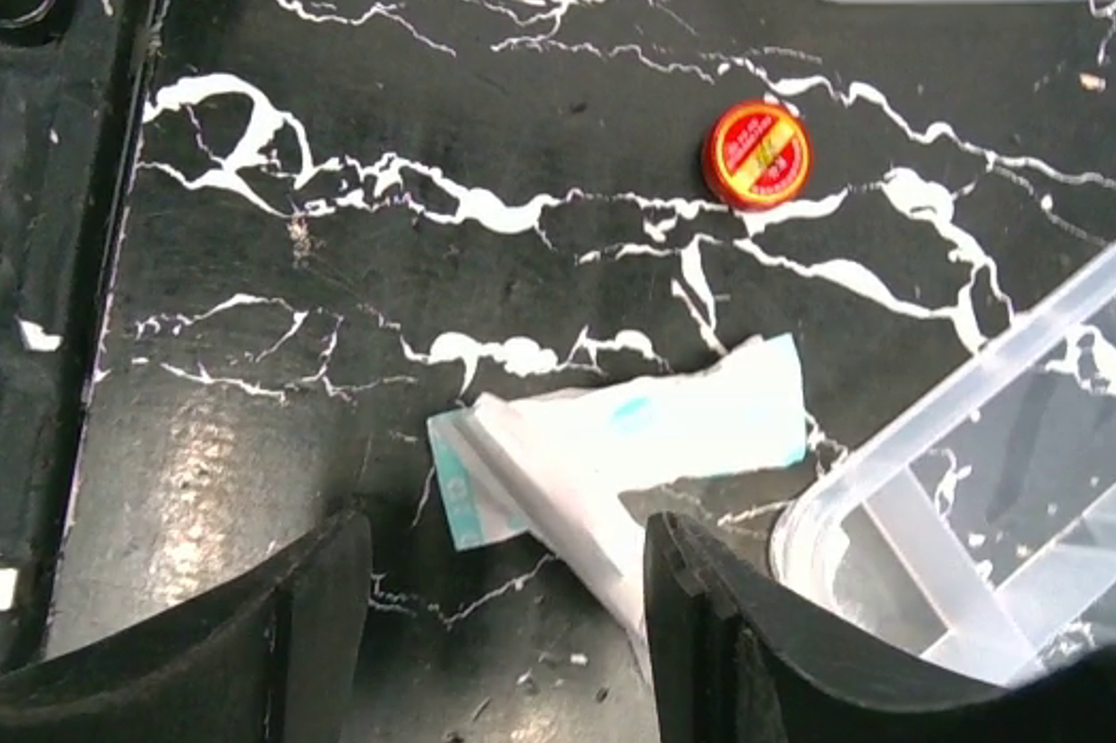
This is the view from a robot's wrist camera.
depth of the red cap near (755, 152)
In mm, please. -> Roughly 196 millimeters
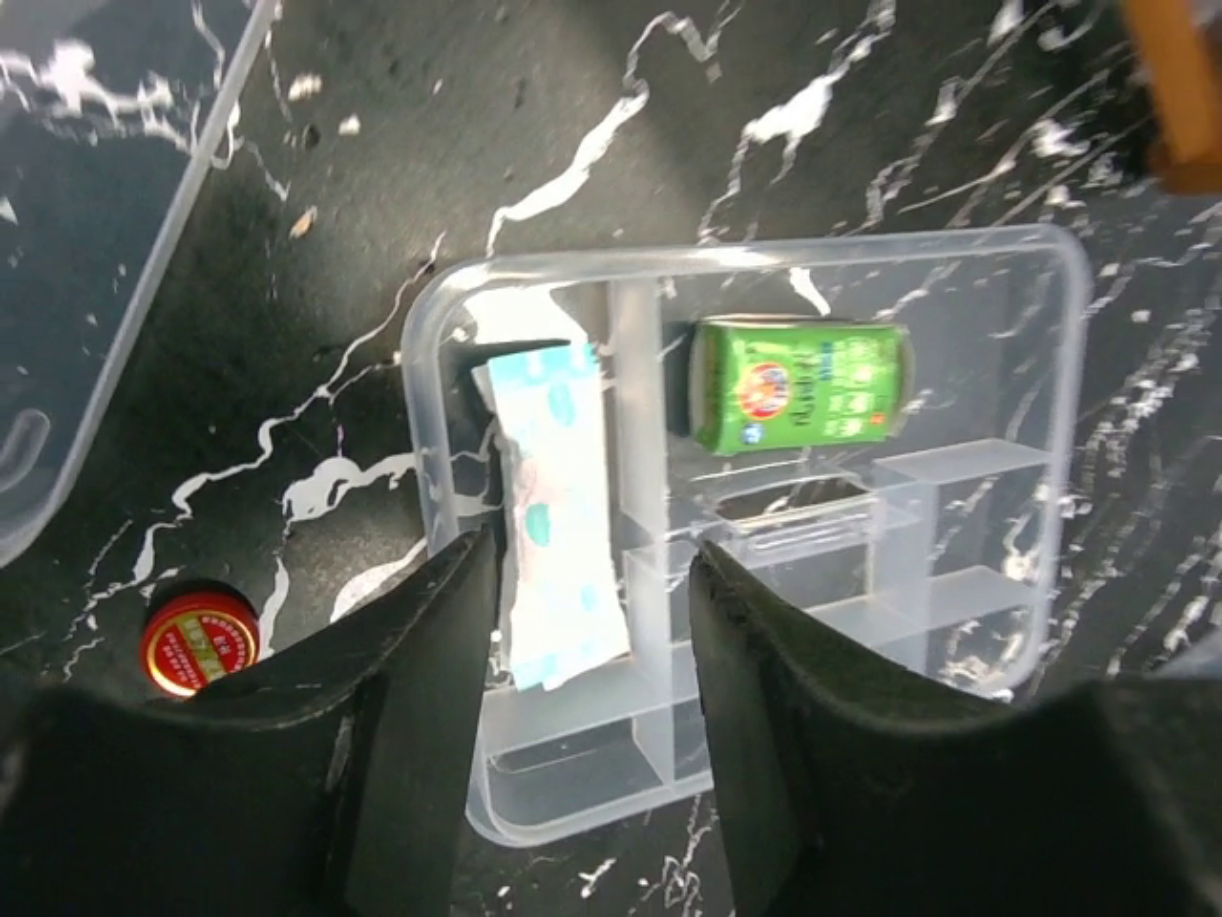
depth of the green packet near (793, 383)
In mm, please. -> Roughly 200 millimeters
